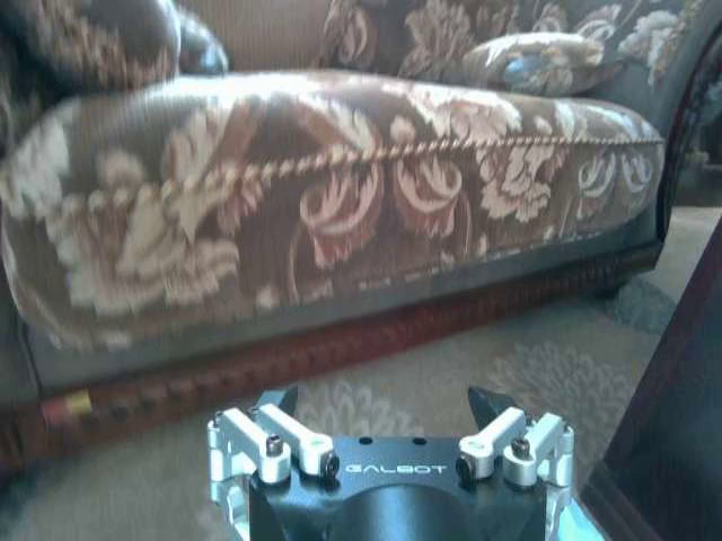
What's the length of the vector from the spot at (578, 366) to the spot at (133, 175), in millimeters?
approx. 1046 millimeters
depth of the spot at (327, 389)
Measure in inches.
approx. 32.3 inches
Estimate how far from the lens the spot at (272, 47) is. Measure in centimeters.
approx. 119.1 centimeters
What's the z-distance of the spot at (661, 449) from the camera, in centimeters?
approx. 59.1 centimeters
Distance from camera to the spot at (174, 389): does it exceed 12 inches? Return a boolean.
true
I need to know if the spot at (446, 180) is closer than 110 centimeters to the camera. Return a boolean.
true
